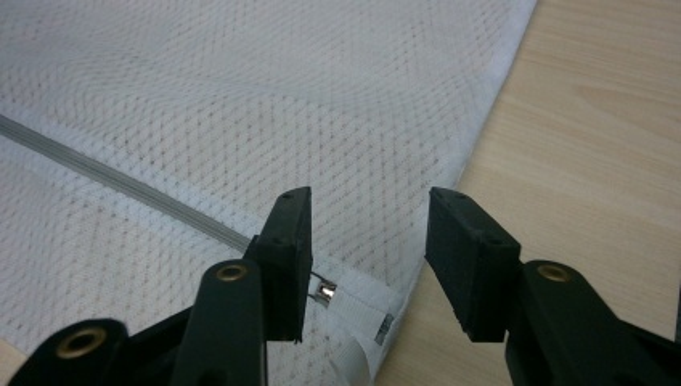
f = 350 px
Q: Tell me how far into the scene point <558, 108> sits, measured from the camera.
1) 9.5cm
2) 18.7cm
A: 2
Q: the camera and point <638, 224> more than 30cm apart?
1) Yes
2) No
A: 2
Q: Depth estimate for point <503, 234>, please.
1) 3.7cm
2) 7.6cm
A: 2
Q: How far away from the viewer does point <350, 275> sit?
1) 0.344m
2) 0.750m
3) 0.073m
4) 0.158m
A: 4
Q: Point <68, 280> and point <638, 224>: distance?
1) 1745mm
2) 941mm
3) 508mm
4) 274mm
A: 4
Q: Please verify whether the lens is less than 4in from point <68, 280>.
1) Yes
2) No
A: 2
